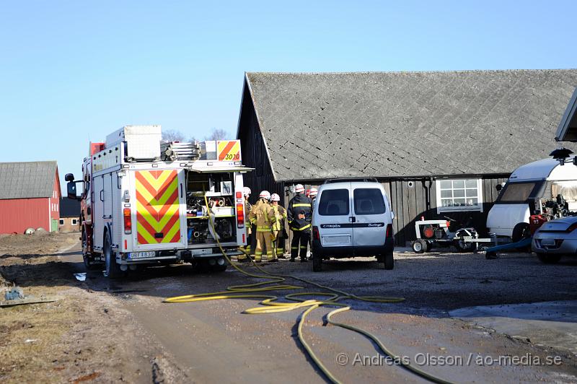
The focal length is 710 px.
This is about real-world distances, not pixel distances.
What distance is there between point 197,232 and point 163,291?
290 centimetres

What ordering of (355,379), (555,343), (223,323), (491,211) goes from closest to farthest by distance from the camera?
(355,379) < (555,343) < (223,323) < (491,211)

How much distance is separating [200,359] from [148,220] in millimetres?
8610

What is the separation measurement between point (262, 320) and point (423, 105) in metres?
21.2

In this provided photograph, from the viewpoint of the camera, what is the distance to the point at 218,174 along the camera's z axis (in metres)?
16.9

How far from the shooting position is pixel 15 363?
7566 millimetres

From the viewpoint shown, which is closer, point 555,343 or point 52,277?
point 555,343

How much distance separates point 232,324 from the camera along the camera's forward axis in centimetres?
961

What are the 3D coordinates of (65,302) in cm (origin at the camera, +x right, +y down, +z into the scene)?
(-402, 198, 1272)

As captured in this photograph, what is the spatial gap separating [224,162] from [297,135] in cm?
1059

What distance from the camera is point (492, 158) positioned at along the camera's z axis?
26.9 m

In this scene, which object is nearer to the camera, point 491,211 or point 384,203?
point 384,203

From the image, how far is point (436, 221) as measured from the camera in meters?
23.0

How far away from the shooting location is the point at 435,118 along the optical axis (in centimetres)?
2878

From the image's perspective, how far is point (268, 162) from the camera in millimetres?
25656

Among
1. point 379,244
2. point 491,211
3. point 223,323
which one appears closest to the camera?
point 223,323

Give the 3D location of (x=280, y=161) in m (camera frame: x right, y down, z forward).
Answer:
(-0.27, -1.10, 25.41)

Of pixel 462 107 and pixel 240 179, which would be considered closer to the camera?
pixel 240 179

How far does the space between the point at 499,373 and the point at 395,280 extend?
24.9ft

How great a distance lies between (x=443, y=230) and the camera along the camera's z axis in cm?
2253

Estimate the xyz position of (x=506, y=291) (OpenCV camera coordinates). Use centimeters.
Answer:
(367, 168, 1188)

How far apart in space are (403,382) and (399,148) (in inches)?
836

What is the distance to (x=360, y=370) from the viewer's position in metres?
6.74
